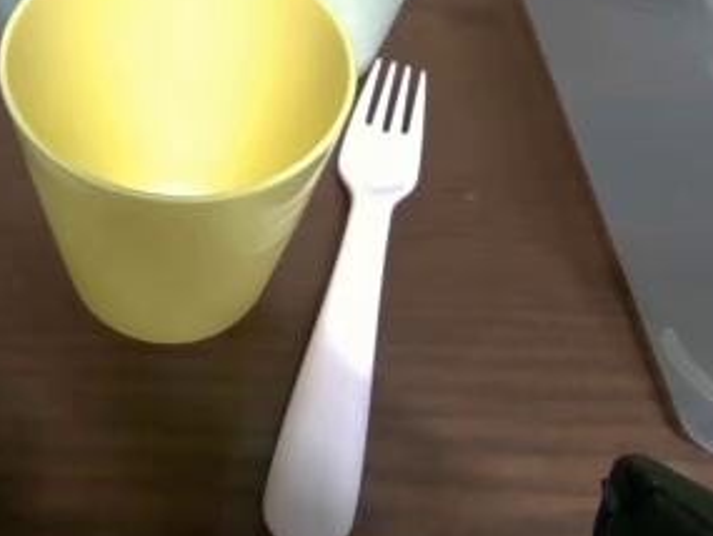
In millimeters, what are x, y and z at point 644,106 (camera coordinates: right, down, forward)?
(78, -45, 241)

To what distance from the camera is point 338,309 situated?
231 mm

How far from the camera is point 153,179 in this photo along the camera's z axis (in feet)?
0.765

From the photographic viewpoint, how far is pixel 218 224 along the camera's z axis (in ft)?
0.520

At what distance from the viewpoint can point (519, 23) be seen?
322 millimetres

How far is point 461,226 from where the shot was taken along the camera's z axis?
264 mm

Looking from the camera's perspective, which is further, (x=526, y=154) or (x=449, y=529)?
(x=526, y=154)

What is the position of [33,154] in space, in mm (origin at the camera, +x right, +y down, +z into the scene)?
(-63, -22, 150)

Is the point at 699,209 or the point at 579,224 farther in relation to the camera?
the point at 579,224

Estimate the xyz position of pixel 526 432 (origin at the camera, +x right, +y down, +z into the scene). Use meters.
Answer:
(0.043, 0.043, 0.231)

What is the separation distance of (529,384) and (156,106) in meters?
0.128

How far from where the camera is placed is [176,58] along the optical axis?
0.662 ft

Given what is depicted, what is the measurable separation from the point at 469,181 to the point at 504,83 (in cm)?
5.0

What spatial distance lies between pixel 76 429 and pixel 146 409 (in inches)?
0.74

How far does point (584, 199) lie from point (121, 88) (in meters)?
0.155

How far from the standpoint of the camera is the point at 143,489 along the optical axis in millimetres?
199

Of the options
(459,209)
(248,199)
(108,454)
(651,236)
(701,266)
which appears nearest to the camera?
(248,199)

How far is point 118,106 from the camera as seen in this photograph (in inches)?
8.08

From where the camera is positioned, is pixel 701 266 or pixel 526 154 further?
pixel 526 154

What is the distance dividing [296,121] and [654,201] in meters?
0.105

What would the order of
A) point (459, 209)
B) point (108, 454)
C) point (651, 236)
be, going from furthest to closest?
1. point (459, 209)
2. point (651, 236)
3. point (108, 454)

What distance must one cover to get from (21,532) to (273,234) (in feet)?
0.306

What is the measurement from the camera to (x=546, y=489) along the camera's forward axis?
22.4 centimetres
